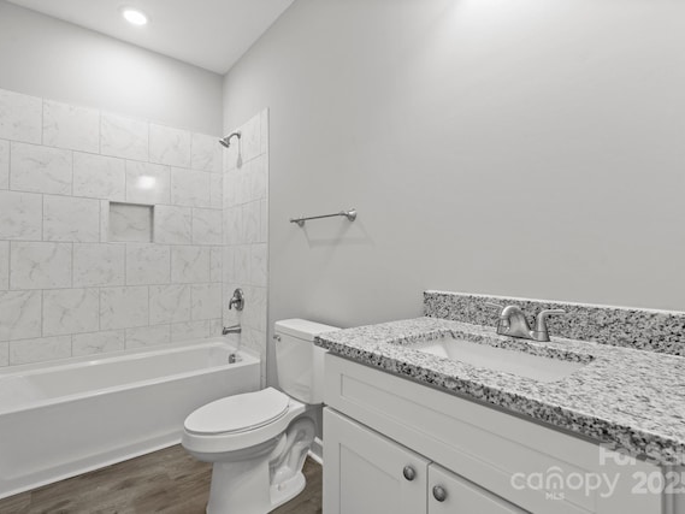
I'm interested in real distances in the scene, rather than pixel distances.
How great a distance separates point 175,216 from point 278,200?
3.44ft

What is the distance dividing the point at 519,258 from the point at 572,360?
36 centimetres

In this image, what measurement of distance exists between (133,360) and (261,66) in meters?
2.30

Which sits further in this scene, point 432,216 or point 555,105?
point 432,216

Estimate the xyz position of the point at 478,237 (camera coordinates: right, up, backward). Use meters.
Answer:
(0.49, 0.07, -1.24)

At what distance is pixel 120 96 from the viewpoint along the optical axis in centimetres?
249

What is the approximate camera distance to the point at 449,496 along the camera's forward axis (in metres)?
0.71

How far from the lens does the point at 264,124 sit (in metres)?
2.39

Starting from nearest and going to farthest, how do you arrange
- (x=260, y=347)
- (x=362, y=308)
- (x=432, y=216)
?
(x=432, y=216), (x=362, y=308), (x=260, y=347)

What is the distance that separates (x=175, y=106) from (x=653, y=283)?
3.11 metres

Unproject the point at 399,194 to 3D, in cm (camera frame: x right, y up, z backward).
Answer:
(25, 27, -150)

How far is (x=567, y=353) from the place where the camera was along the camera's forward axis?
88cm

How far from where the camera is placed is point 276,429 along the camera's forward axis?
1.51 m

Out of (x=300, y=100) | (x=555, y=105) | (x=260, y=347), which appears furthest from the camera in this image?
(x=260, y=347)

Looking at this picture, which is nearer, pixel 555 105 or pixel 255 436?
pixel 555 105

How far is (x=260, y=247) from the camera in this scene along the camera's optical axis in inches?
95.6

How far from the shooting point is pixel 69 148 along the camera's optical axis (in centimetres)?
229

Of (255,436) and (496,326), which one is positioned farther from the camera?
(255,436)

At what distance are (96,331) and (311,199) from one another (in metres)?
1.81

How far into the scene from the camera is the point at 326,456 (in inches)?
40.4

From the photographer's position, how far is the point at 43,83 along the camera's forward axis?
220 cm

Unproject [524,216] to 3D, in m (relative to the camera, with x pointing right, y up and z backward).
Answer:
(0.59, 0.13, -1.12)

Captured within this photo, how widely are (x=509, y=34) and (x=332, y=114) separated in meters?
0.91
